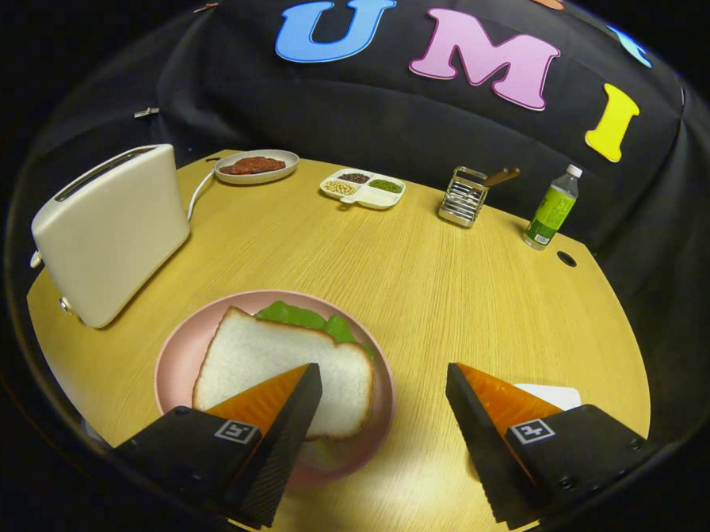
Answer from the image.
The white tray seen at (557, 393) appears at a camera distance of 181 mm.
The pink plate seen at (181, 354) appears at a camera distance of 171 mm.
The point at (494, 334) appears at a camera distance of 260 mm.
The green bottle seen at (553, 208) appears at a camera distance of 375 mm.
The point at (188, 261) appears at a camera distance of 288 mm.
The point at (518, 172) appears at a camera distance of 319 mm.
